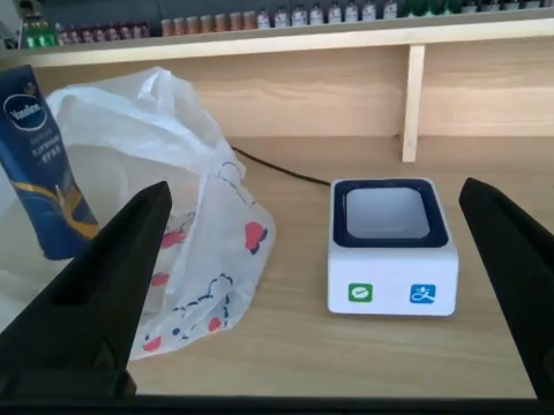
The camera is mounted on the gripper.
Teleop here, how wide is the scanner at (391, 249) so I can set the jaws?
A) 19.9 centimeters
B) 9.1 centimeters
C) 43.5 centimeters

B) 9.1 centimeters

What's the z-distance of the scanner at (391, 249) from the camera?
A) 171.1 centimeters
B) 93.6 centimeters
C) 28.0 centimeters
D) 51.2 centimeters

C) 28.0 centimeters

